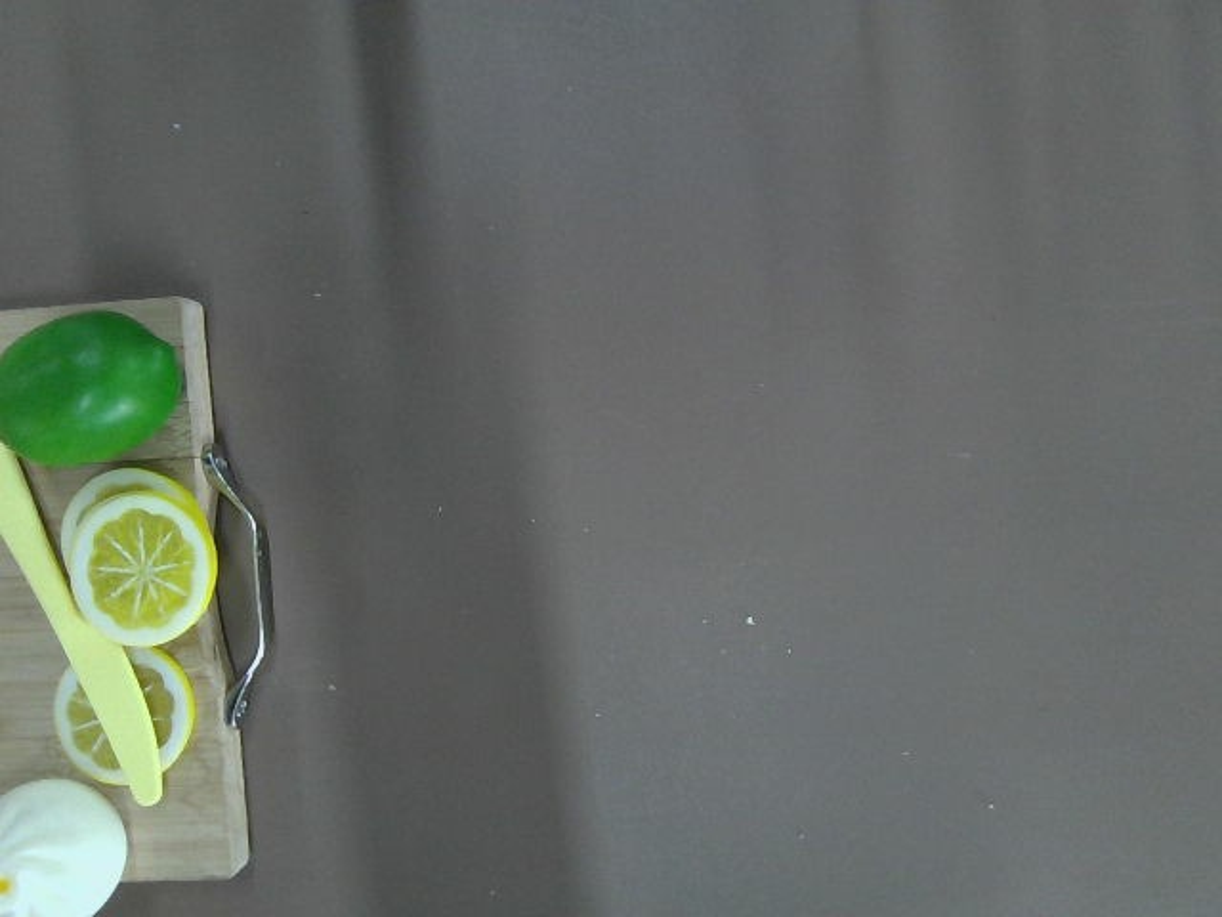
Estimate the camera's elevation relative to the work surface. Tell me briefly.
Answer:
It's 362 mm up.
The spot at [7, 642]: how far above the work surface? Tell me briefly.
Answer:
It's 17 mm up.
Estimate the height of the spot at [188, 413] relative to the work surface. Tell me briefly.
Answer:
Its height is 16 mm.
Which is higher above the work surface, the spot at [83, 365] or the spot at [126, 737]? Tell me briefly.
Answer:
The spot at [83, 365] is higher.
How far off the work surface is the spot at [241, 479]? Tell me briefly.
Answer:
It's 0 mm up.
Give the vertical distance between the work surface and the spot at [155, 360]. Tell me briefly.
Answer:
It's 48 mm up.
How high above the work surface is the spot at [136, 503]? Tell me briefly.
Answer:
Its height is 32 mm.
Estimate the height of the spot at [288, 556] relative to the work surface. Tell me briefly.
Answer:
Its height is 0 mm.
